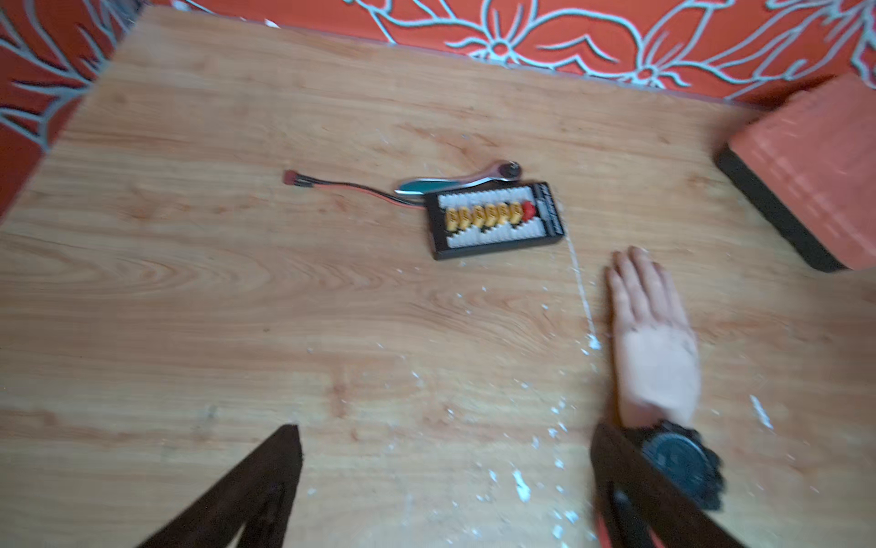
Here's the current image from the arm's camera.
In 3D, how far are the fingertips from the watch? Give it in m. Just the number. 0.222
